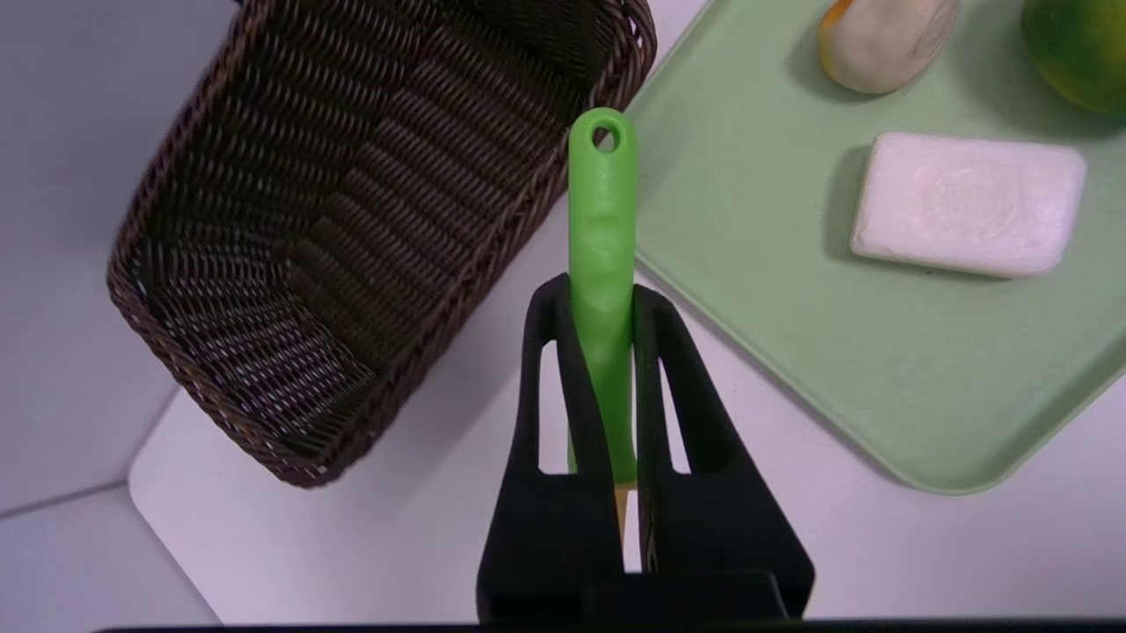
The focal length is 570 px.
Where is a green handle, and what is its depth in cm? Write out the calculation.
Position in the image: (603, 170)
Endpoints: (571, 296), (632, 296)
Apparent size = 632 - 571 = 61 px
True size ≈ 1.4 cm
Depth = focal length × true size / apparent size = 570 × 1.4 / 61 = 13.1 cm
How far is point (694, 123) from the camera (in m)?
0.327
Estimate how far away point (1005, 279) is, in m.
0.275
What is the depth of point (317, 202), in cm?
38.8
